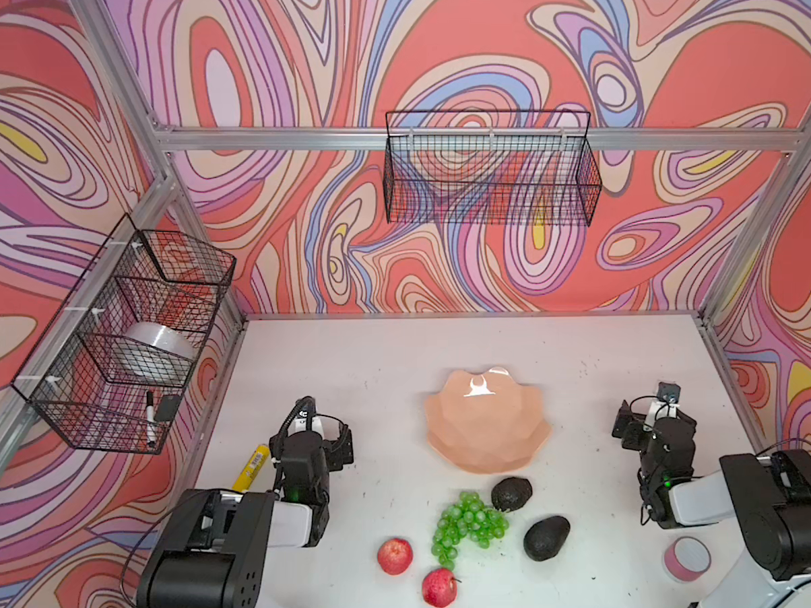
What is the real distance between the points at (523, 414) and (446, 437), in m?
0.17
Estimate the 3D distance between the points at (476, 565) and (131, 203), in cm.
87.6
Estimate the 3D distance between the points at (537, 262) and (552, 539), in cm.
63.6
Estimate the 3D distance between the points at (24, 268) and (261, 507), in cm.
48.0
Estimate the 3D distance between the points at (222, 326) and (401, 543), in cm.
73.3
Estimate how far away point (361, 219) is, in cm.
107.1
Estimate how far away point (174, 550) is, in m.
0.48
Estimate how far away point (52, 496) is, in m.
0.69
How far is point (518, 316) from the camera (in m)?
1.27
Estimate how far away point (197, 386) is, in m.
1.09
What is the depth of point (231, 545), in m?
0.47
